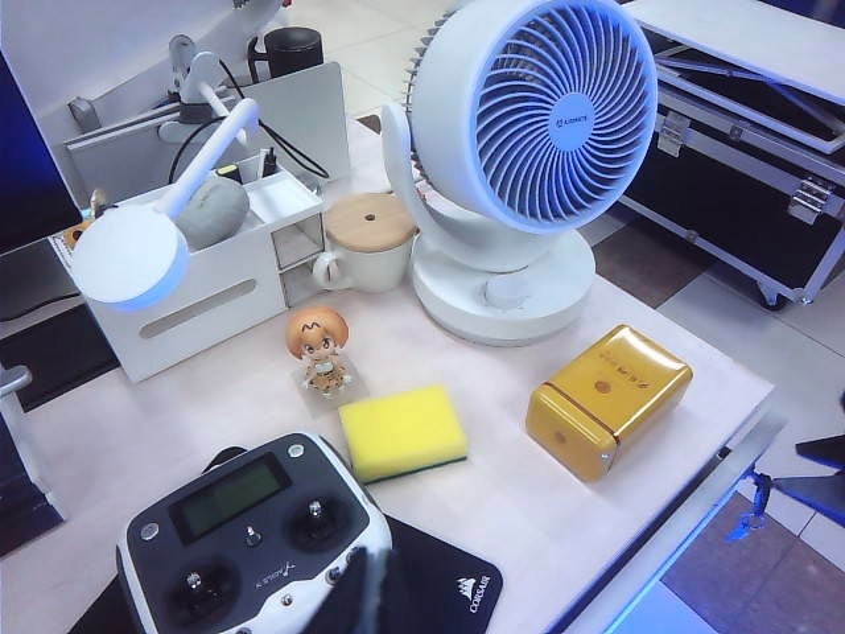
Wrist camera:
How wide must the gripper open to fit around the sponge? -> 99 millimetres.
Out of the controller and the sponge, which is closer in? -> The controller.
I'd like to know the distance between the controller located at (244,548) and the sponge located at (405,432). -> 162 millimetres.
